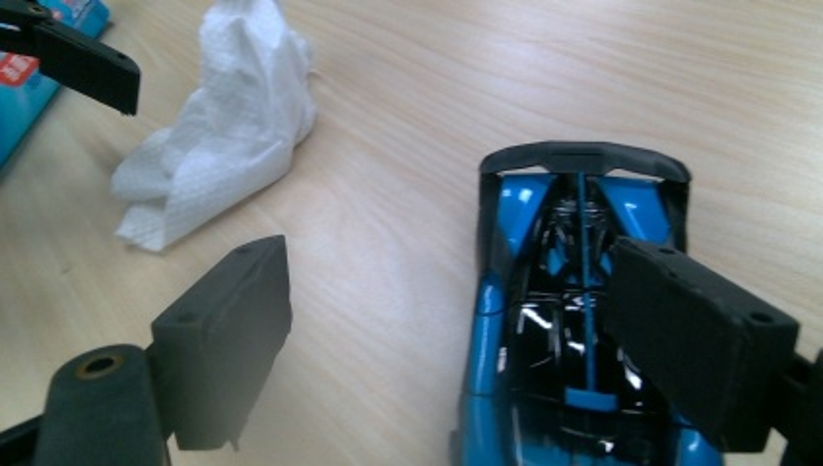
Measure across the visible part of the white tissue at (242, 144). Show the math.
Real span ≈ 5.3 cm
Edges: (182, 109), (286, 170)
Span in the image = sqrt((286 - 182)^2 + (170 - 109)^2) = 121 px
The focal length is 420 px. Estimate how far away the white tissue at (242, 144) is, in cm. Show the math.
Distance from the camera = focal length * real span / span in the image = 420 * 5.3 / 121 = 18.4 cm
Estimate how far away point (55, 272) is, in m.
0.195
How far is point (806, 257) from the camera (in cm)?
14.7
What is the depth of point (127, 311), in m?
0.177
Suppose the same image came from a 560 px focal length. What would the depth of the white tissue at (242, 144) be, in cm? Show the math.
Distance from the camera = focal length * real span / span in the image = 560 * 5.3 / 121 = 24.5 cm
